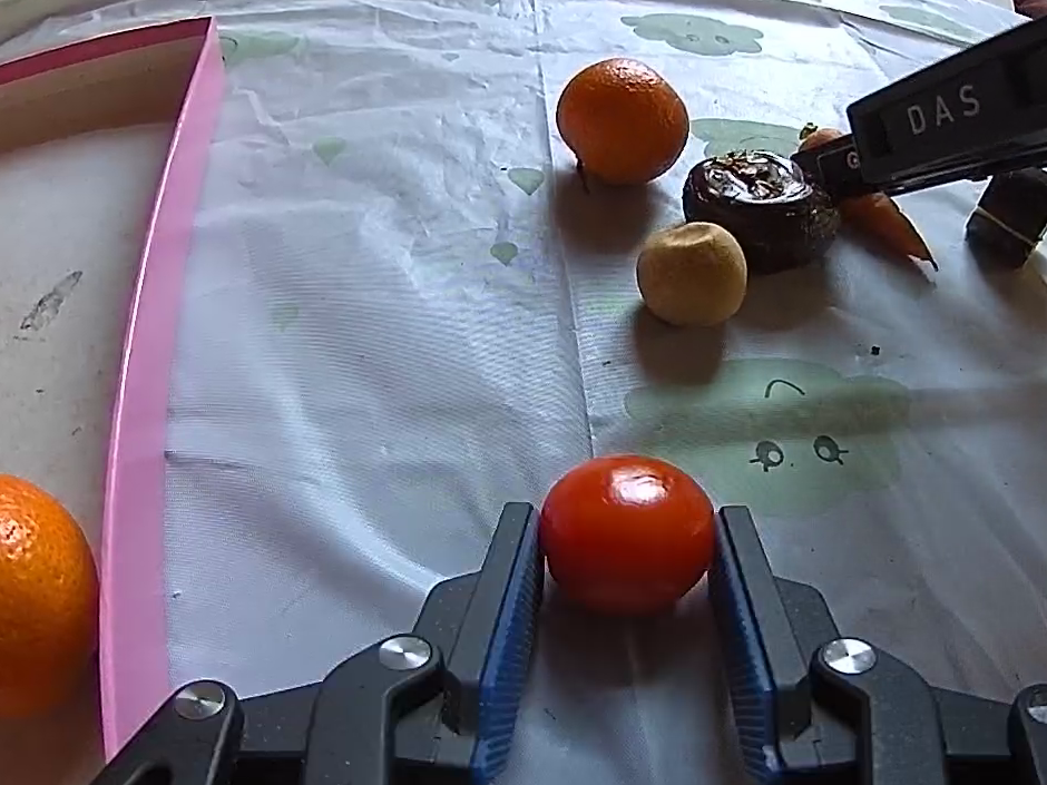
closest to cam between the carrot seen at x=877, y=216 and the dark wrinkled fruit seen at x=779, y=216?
The dark wrinkled fruit

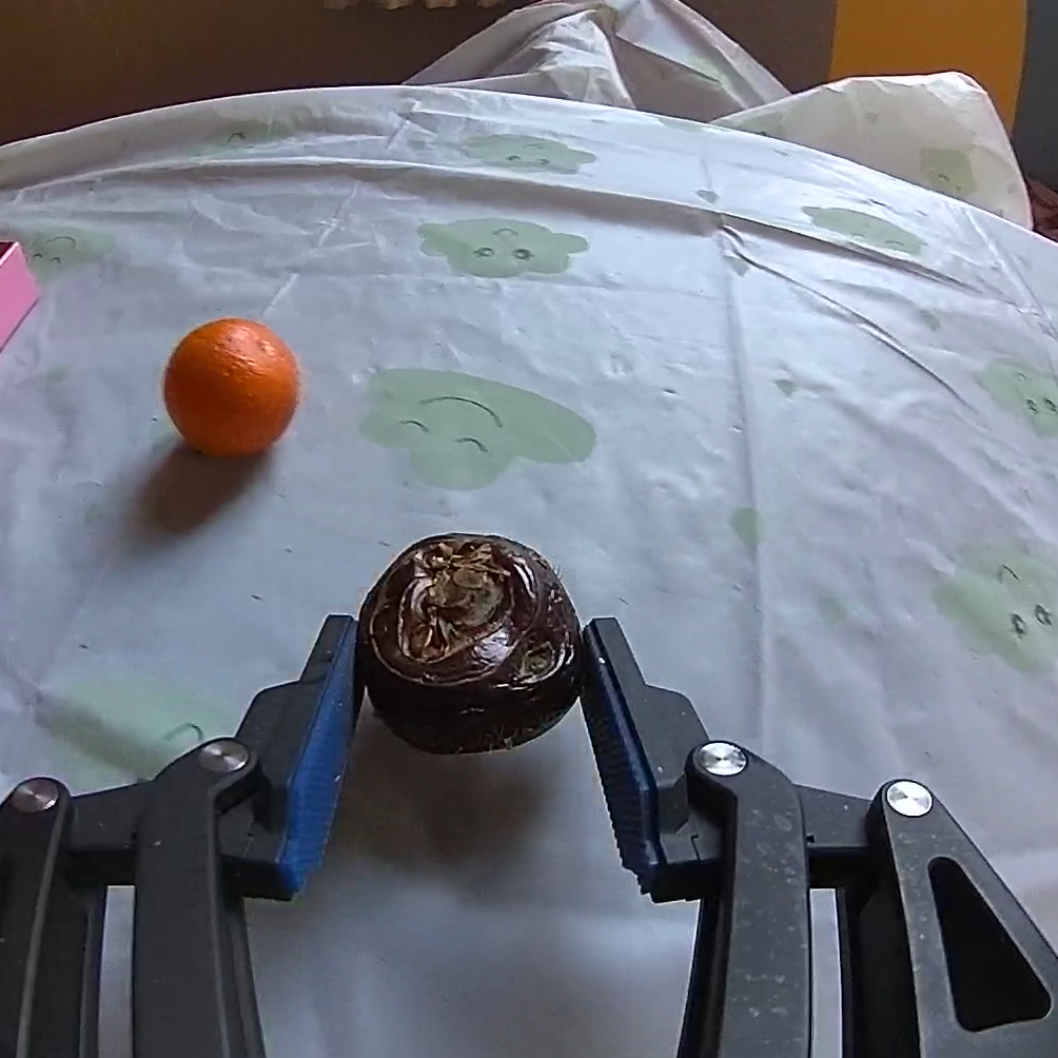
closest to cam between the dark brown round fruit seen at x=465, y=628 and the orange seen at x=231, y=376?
The dark brown round fruit

